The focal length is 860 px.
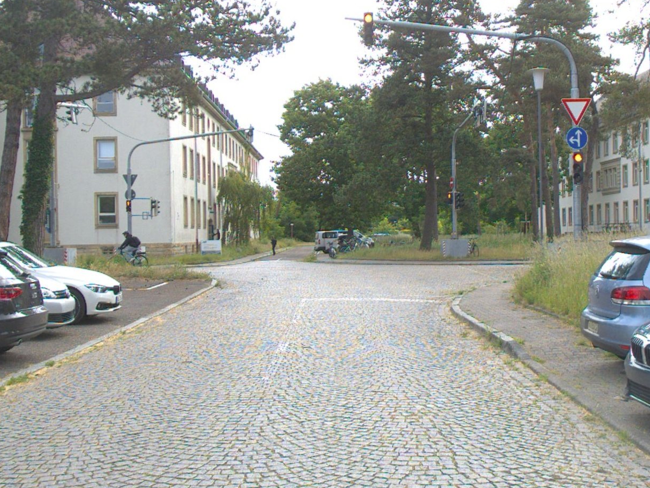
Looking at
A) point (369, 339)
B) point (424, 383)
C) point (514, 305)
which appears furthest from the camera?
point (514, 305)

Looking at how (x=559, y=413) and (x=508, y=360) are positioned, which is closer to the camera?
(x=559, y=413)

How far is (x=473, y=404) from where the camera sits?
780cm

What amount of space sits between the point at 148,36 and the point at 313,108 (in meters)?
40.9

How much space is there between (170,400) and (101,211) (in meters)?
50.7

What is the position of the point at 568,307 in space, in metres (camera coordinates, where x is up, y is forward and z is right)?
(-1.00, 13.98, 4.01)

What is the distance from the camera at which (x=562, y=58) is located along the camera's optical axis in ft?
142

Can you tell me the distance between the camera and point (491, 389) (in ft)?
28.0

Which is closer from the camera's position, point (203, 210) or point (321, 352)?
point (321, 352)

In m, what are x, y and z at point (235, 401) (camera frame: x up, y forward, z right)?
(-1.40, 8.10, -0.83)

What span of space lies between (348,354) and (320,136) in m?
57.2

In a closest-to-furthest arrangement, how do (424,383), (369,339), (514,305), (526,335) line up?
(424,383)
(526,335)
(369,339)
(514,305)

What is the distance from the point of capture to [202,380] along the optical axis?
9381 mm

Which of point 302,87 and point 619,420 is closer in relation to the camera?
point 619,420

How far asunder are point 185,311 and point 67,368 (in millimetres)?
8159

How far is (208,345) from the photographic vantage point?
40.2ft

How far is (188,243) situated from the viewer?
62771 mm

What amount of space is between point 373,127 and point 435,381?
42202 millimetres

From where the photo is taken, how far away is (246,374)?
9.59 m

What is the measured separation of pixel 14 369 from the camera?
10923 mm

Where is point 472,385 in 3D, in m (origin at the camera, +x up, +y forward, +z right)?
(-1.37, 8.71, 1.50)

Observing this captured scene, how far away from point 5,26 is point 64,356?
15794 millimetres

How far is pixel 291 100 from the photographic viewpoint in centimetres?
6654
